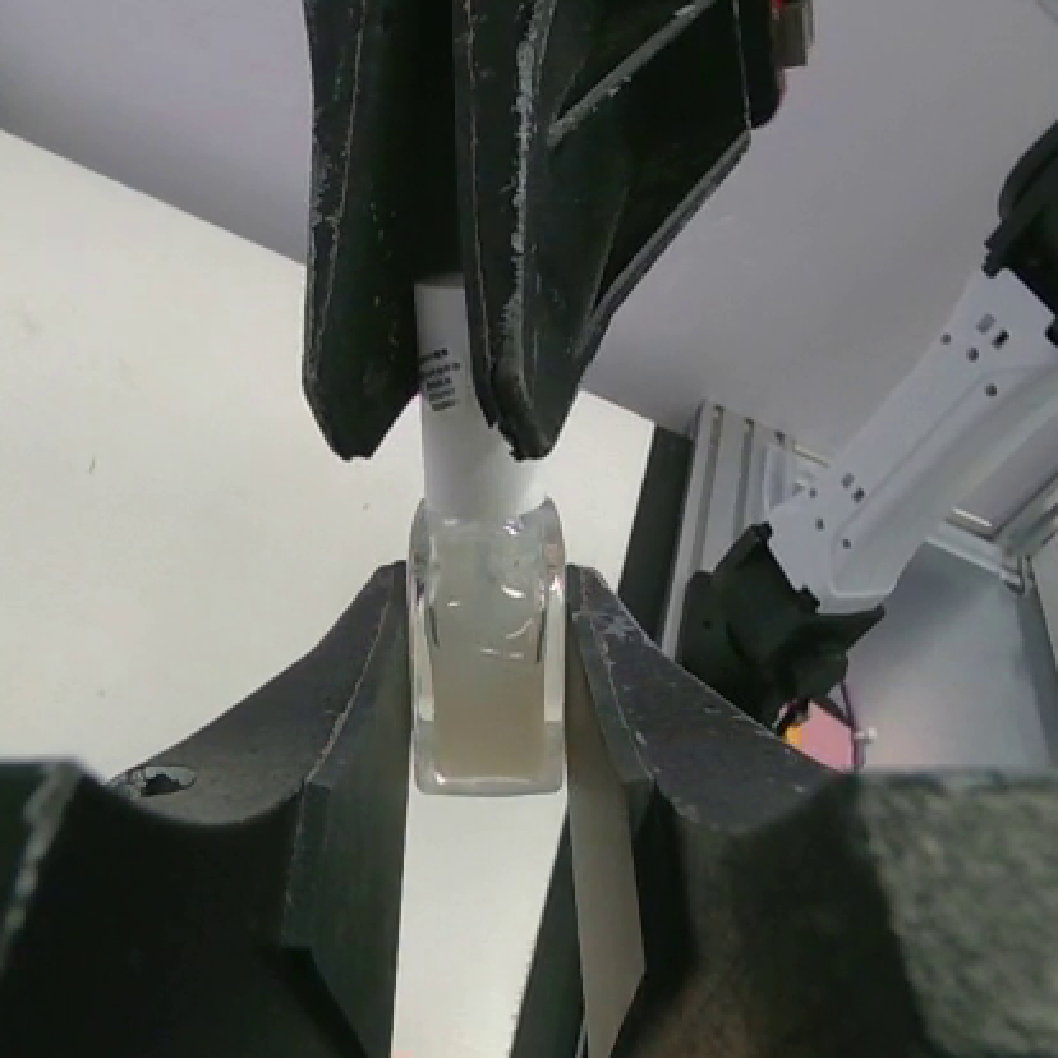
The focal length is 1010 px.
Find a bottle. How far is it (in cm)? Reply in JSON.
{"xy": [486, 535], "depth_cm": 12.9}
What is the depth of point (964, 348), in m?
0.455
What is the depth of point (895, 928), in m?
0.036
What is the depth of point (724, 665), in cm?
60.7
